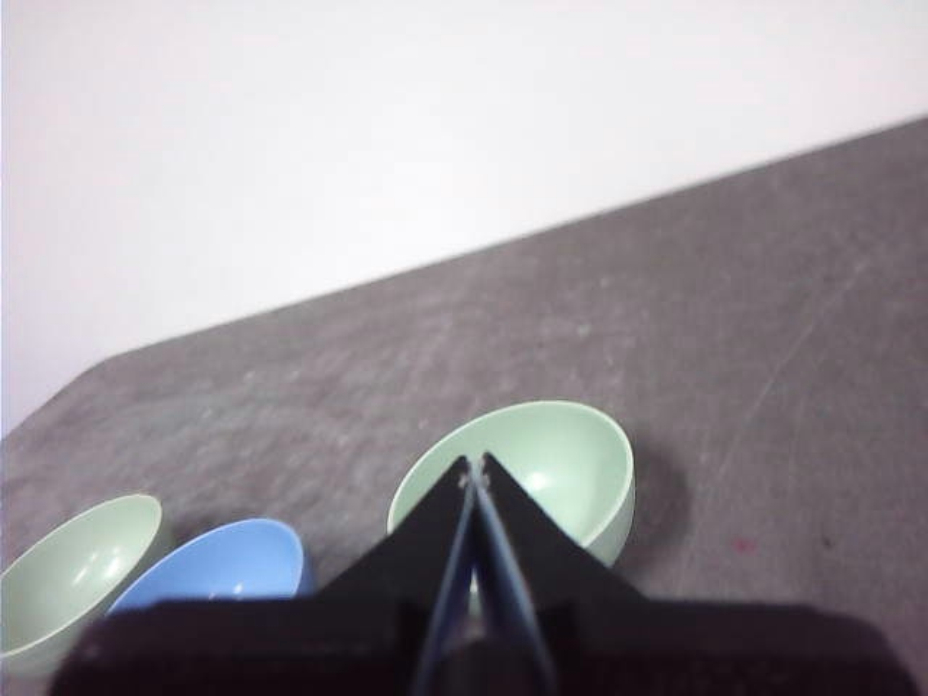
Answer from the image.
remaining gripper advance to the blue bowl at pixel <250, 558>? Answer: About 21.7cm.
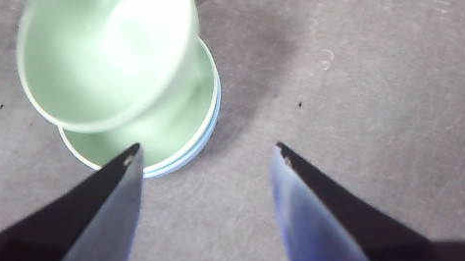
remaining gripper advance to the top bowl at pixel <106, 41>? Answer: About 21.7cm.
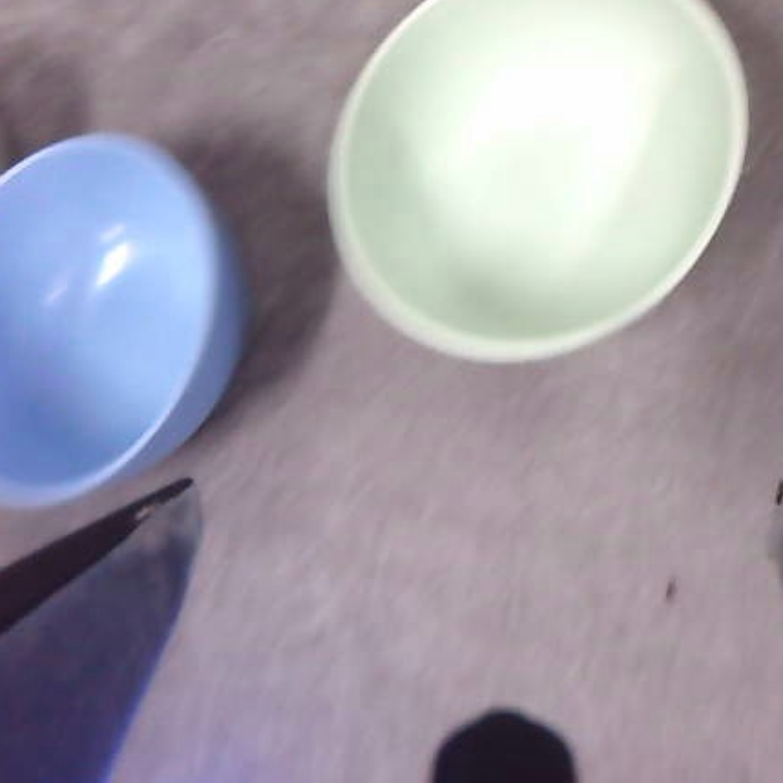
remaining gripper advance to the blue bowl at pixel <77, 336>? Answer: About 22.4cm.
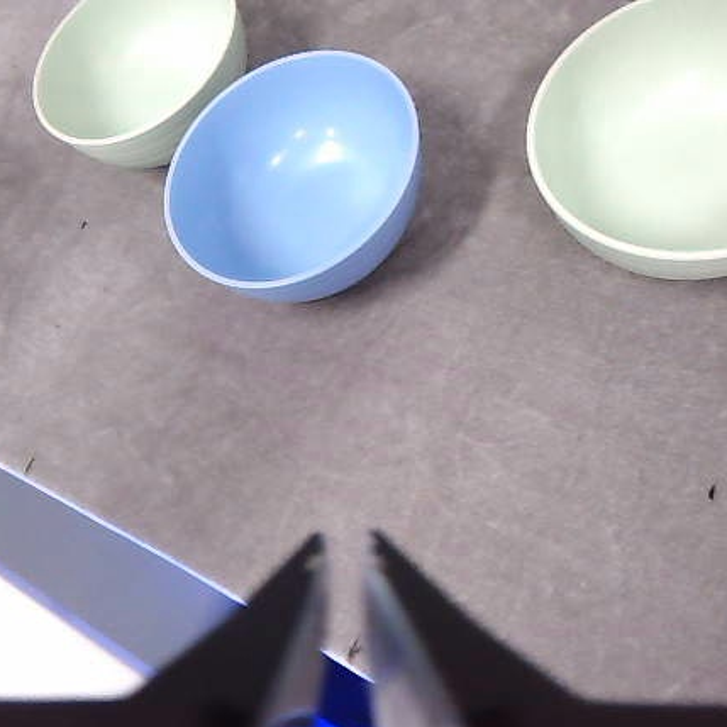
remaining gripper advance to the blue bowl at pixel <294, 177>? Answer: About 33.4cm.
